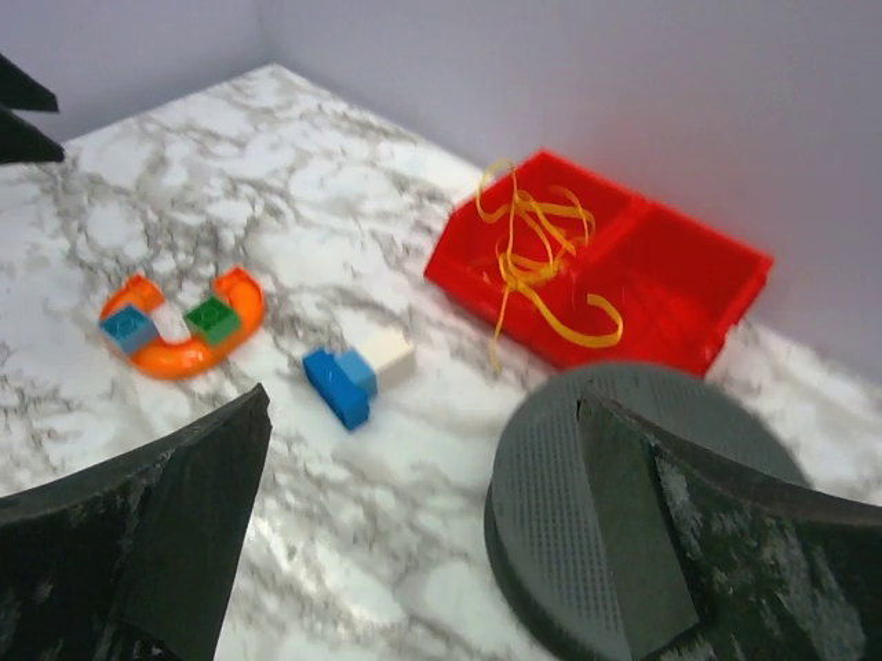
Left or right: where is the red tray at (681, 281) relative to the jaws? Right
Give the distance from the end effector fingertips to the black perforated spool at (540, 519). 0.199 m
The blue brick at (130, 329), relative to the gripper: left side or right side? Left
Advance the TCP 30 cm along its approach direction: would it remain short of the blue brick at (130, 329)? No
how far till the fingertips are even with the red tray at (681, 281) 0.285 m
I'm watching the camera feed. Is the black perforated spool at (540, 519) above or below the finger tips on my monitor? Below
